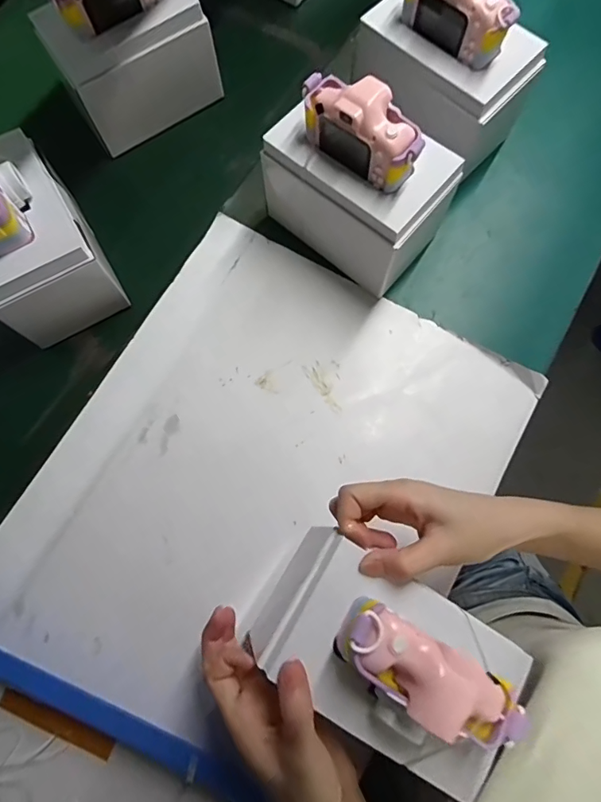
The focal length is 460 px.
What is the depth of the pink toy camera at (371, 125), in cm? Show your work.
Endpoints: (303, 83), (416, 160)
Real size ≈ 10.2 cm
Size in the image = √((416 − 303)² + (160 − 83)²) = 137 px
Depth = focal length × real size / size in the image = 460 × 10.2 / 137 = 34.2 cm
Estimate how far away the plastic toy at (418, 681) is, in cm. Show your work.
Endpoints: (335, 635), (512, 743)
Real size ≈ 10.7 cm
Size in the image = √((512 − 335)² + (743 − 635)²) = 207 px
Depth = focal length × real size / size in the image = 460 × 10.7 / 207 = 23.8 cm
